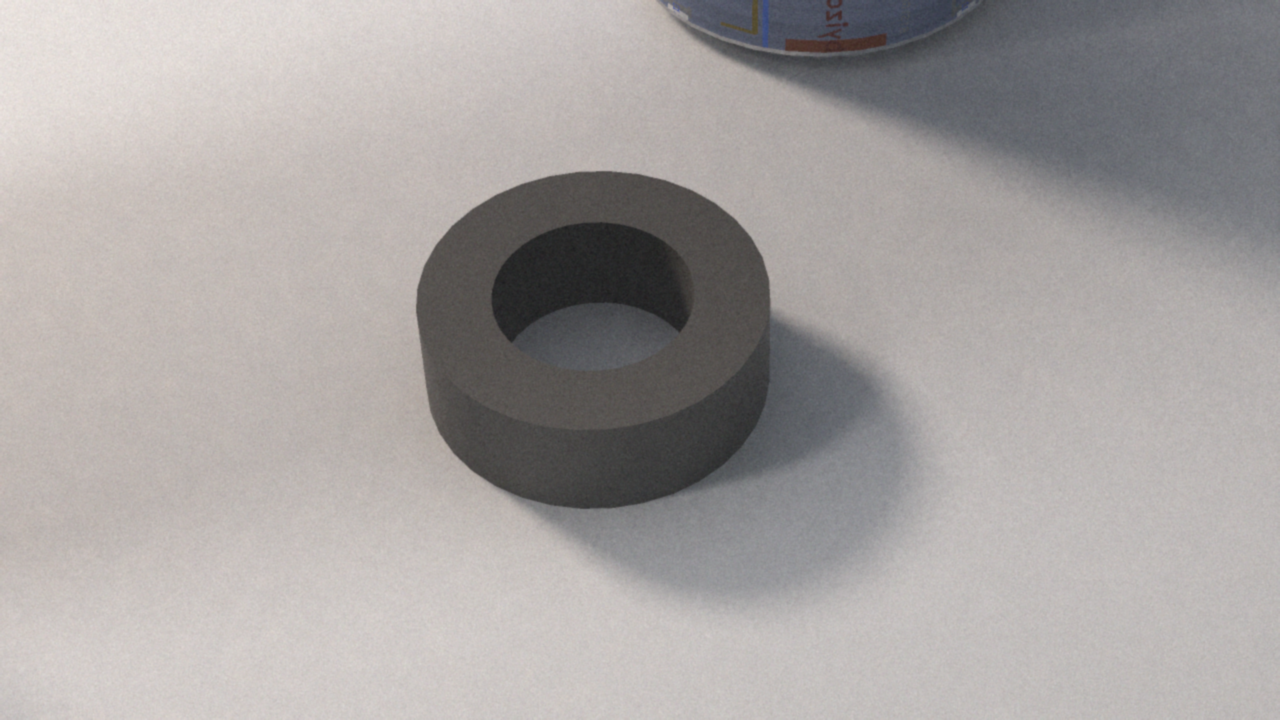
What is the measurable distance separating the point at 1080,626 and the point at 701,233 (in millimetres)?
87

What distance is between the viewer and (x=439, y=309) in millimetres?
406

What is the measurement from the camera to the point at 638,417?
390 mm

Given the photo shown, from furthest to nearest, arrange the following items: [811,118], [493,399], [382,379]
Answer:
1. [811,118]
2. [382,379]
3. [493,399]

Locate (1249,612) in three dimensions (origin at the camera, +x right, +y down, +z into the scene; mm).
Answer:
(91, 38, 387)

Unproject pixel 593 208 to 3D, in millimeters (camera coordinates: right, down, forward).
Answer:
(-8, -25, 420)

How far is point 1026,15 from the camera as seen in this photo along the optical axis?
478 millimetres

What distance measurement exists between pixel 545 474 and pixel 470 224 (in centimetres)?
4.6

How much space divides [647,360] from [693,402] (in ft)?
0.036

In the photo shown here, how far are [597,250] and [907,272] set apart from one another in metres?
0.053

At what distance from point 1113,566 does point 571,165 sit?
123 millimetres

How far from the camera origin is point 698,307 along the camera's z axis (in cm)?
40.5

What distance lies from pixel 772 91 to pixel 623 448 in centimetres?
9.9

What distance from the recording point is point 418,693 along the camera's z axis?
381 mm

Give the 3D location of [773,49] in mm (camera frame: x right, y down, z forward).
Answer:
(24, -56, 466)

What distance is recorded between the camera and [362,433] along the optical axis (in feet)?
1.361

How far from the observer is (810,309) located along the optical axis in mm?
430

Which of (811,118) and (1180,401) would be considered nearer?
(1180,401)

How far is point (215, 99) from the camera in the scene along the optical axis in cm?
46.8

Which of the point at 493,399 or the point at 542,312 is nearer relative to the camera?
the point at 493,399

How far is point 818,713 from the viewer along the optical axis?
377 mm

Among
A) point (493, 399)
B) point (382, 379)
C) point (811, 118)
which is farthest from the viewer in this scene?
point (811, 118)
